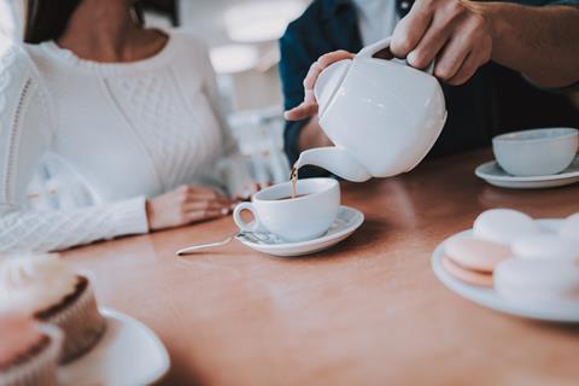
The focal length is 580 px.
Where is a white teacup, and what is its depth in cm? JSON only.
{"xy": [293, 210], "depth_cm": 60.4}
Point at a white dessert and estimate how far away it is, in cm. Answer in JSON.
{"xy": [503, 226], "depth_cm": 50.0}
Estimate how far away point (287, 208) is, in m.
0.60
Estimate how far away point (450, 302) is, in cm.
48.2
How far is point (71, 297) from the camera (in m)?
0.47
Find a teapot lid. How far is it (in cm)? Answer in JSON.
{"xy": [329, 83], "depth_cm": 60.0}
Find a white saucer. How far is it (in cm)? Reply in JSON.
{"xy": [314, 245], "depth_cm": 60.5}
